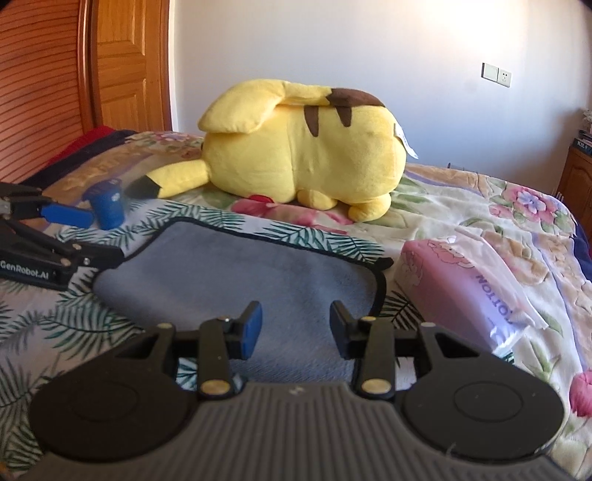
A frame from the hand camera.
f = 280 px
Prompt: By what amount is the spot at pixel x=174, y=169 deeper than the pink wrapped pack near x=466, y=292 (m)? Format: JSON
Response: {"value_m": 0.243}

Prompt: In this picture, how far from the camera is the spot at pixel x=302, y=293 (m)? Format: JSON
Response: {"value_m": 0.278}

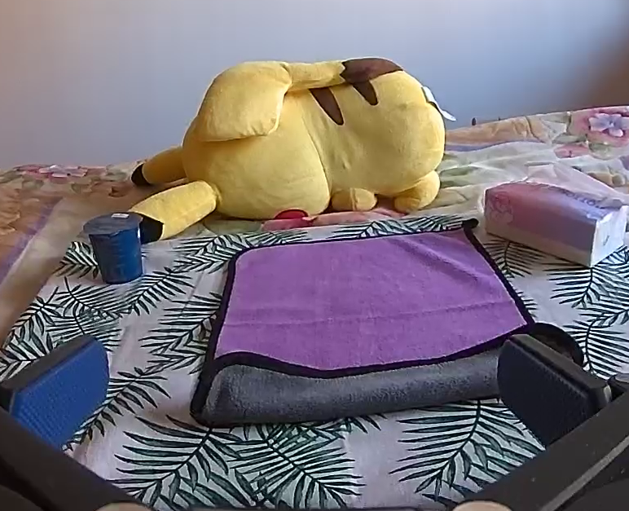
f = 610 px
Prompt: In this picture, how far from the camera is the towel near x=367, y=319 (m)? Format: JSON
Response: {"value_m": 0.559}

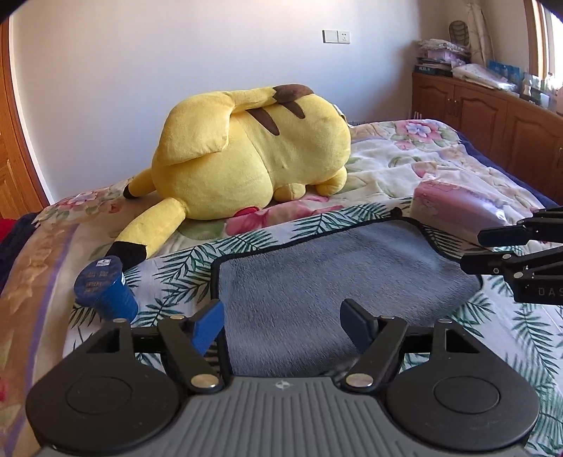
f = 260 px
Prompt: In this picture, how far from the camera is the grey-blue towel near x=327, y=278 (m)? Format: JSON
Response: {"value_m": 0.294}

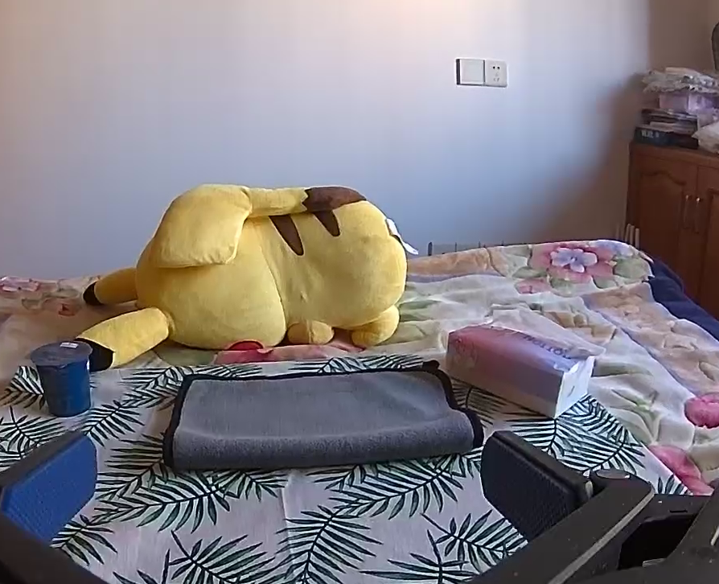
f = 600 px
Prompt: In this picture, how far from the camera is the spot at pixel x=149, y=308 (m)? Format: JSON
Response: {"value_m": 0.779}

